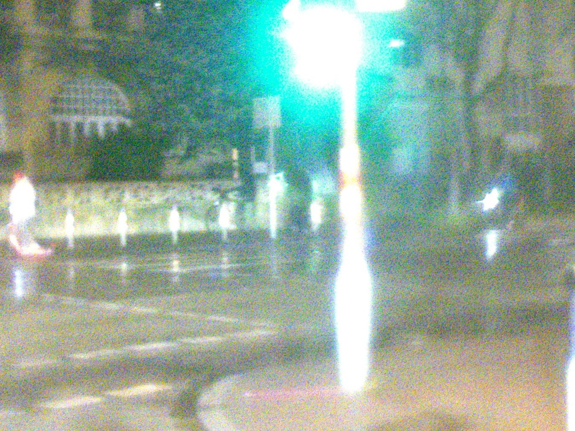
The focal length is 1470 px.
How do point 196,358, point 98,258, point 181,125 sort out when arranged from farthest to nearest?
point 181,125 > point 98,258 > point 196,358

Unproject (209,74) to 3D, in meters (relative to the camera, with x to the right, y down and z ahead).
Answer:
(-2.07, -3.72, 38.98)

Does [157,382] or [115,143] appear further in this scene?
[115,143]

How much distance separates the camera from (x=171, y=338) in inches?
573

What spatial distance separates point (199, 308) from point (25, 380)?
20.1ft

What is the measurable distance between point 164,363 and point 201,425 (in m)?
3.51

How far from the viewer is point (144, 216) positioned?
37.2 meters

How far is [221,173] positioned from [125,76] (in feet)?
19.9

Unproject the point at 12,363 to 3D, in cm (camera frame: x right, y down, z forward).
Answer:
(-234, 125, 1256)

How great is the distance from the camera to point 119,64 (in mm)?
41836

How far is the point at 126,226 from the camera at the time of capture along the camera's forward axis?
1325 inches

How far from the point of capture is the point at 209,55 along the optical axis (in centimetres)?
3942

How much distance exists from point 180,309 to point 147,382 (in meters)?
6.54

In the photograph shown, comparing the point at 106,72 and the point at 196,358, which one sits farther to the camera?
the point at 106,72

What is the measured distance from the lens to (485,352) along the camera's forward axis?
42.6ft

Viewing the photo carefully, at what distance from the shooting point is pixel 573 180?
51886 mm

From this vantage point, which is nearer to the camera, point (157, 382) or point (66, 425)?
point (66, 425)

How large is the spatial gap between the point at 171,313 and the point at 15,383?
19.4ft

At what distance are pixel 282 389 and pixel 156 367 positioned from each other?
191cm

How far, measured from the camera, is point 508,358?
12.2m

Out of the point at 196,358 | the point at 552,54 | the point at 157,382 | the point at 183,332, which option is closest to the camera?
the point at 157,382

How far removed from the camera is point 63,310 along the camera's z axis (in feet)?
57.3

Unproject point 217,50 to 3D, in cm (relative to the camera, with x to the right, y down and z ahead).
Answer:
(-185, -437, 3937)
